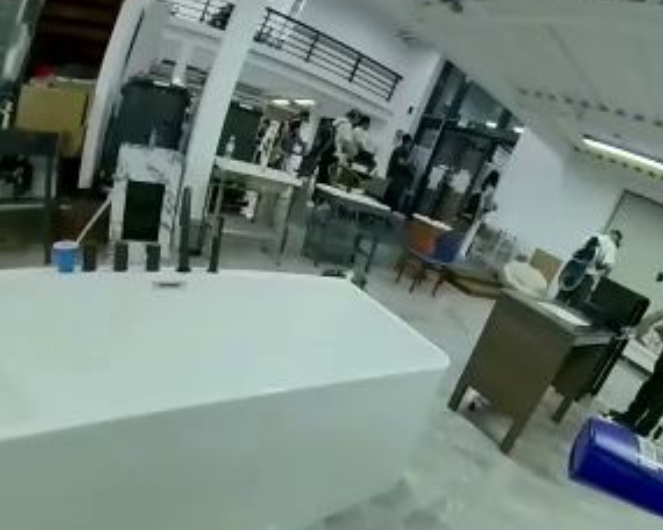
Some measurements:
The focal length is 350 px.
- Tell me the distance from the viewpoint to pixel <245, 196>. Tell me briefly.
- Its depth is about 13.0 ft.
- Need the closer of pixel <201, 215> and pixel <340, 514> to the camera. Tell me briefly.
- Pixel <340, 514>, it seems.
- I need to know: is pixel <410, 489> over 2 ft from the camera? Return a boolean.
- True
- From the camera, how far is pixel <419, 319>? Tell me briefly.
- Roughly 10.2 ft from the viewpoint.
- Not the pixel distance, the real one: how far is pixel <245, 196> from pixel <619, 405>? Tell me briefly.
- Roughly 14.3 ft in a straight line.
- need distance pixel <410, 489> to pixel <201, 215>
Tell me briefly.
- That's roughly 9.3 ft.
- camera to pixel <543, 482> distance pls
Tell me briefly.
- Depth: 4.1 ft.
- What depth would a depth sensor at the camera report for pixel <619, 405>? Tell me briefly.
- Close to 7.8 ft.
